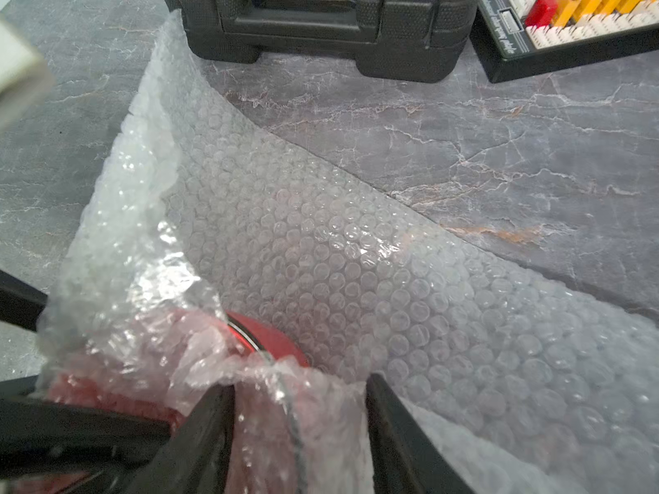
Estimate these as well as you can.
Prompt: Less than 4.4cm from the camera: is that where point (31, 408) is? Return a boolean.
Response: false

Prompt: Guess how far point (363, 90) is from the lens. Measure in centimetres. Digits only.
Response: 23.1

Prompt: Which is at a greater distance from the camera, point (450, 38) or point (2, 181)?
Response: point (2, 181)

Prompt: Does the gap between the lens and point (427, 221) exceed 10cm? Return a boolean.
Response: true

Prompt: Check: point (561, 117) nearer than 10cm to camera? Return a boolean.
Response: false

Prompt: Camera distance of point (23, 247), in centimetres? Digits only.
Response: 21.5

